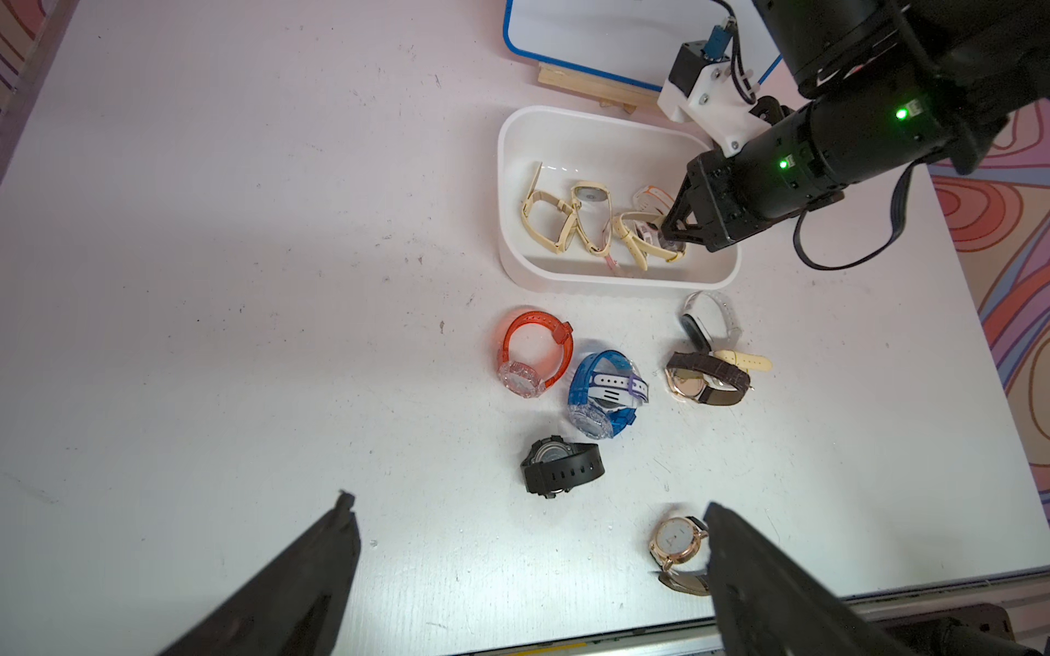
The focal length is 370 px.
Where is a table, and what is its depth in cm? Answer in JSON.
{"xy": [228, 284], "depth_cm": 29.3}
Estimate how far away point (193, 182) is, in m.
0.306
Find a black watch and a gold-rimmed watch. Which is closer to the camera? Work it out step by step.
Black watch: at (560, 466), depth: about 27.1 cm
Gold-rimmed watch: at (675, 542), depth: about 31.0 cm
Depths: 27.1 < 31.0
Closer: black watch
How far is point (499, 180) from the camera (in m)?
0.312
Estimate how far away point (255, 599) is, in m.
0.065
